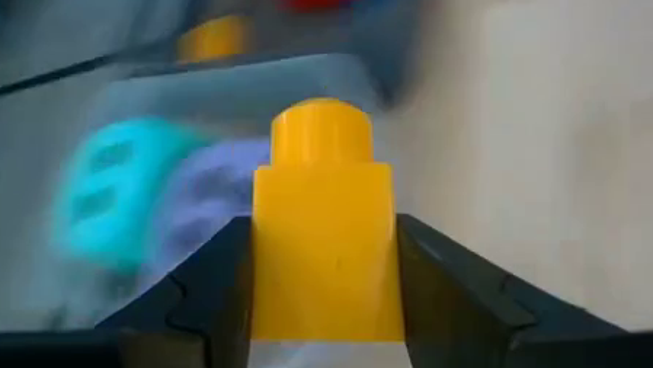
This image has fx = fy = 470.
- Camera distance of the spot at pixel [121, 282] in cm?
= 24.5
- How do the spot at pixel [271, 41] and the spot at pixel [405, 159] compare, which is closer to the camera?
= spot at pixel [405, 159]
- Which one is closer up, the spot at pixel [608, 214] or the spot at pixel [194, 261]?
= spot at pixel [194, 261]
- For the spot at pixel [448, 293] and the spot at pixel [111, 261], whose distance to the camera is larger?
= spot at pixel [111, 261]
- Using depth, how far is the spot at pixel [448, 293] from the spot at pixel [121, 282] in cm?
= 21.4
- Say how far the spot at pixel [608, 214] is from the spot at pixel [271, 41]. (in cm)
= 24.3
